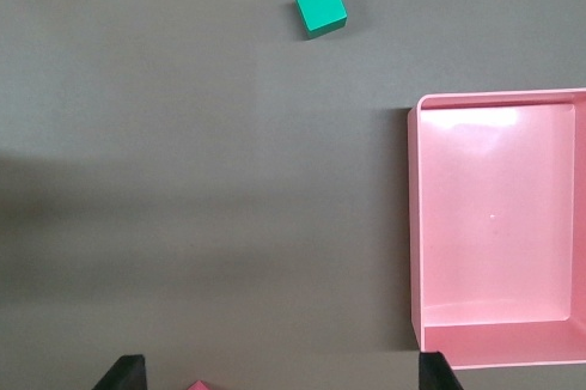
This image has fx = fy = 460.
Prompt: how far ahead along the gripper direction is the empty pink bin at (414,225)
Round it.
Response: Something like 42 cm.

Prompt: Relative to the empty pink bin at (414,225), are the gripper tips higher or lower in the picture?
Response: In the picture, the gripper tips appear lower than the empty pink bin at (414,225).

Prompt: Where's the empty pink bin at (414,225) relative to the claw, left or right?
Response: Right, that's it.

